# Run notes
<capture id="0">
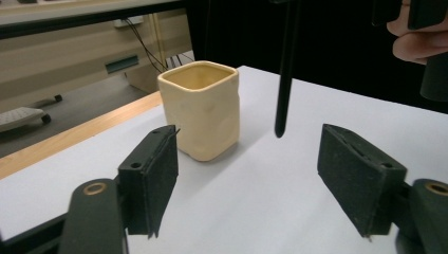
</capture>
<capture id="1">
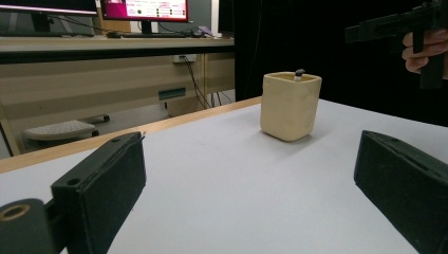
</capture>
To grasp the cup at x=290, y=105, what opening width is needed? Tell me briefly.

Looks like 3.9in.

